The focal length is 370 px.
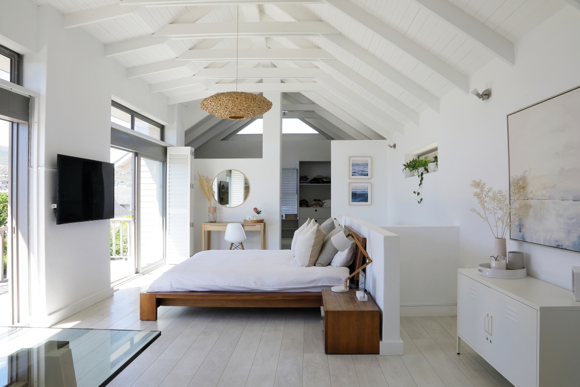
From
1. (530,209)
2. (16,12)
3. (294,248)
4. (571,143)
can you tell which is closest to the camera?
(571,143)

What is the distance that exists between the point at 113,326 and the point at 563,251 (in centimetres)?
365

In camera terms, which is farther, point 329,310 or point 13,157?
point 13,157

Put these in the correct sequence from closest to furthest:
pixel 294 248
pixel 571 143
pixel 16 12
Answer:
pixel 571 143, pixel 16 12, pixel 294 248

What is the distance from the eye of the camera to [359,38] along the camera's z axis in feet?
13.6

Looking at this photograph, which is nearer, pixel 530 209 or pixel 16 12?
pixel 530 209

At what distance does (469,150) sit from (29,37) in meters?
4.20

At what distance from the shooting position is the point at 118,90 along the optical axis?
4860 mm

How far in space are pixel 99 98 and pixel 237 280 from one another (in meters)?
2.67

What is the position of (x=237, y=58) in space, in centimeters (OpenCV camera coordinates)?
(-66, -171, 474)

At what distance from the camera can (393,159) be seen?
21.8 feet

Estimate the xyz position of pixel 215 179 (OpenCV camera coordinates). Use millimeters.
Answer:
(-1449, -273, 7329)

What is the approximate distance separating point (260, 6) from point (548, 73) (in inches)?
145

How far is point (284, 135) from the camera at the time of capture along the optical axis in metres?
9.58

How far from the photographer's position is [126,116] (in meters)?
5.47

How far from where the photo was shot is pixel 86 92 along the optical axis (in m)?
4.06

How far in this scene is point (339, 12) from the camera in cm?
377

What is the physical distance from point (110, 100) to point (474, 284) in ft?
14.4

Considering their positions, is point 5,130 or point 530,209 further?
point 5,130

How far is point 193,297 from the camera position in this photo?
361 centimetres

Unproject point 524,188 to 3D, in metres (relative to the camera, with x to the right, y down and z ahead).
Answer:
(1.69, -0.04, 2.66)

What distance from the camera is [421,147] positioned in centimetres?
515

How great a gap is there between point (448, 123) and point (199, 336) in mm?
3402
